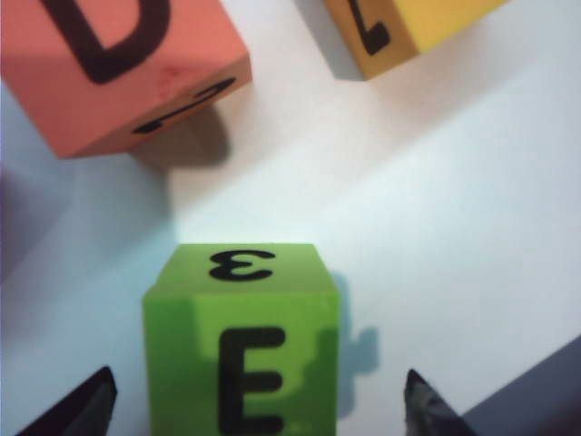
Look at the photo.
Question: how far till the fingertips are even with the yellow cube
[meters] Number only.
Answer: 0.052

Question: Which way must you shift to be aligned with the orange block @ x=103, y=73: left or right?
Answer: left

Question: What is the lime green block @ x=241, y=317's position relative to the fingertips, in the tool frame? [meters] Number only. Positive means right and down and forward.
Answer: [-0.005, -0.007, 0.014]

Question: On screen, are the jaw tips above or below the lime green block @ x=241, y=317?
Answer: below

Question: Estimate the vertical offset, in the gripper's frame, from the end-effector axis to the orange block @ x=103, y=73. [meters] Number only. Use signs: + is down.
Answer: -0.063

